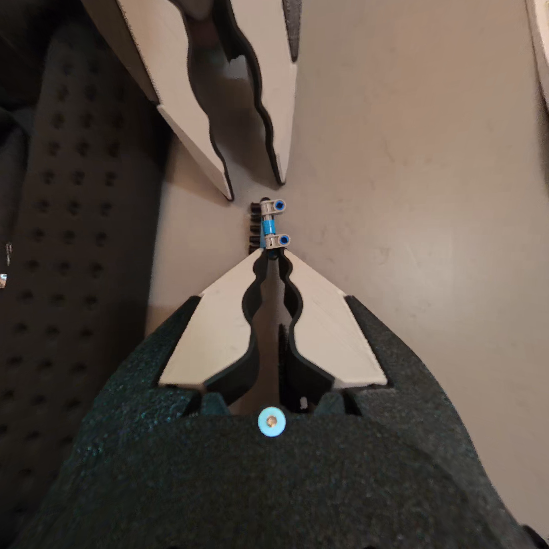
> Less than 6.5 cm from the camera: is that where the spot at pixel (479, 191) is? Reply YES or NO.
NO
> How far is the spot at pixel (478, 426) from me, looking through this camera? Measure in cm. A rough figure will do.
15
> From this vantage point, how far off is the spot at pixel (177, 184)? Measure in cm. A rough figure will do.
18
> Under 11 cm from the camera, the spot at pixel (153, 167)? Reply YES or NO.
NO
